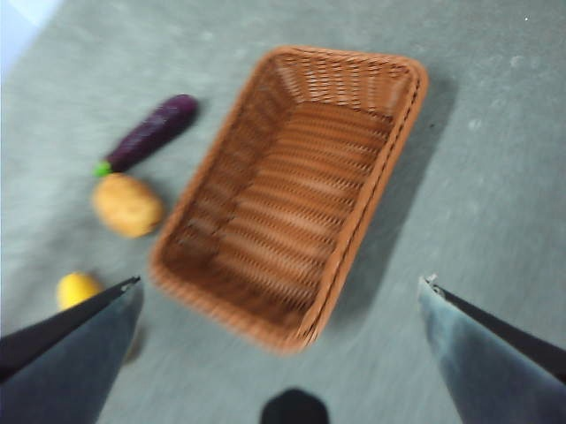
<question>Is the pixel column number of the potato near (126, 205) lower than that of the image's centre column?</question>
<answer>Yes.</answer>
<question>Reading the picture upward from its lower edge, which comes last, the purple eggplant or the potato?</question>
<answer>The purple eggplant.</answer>
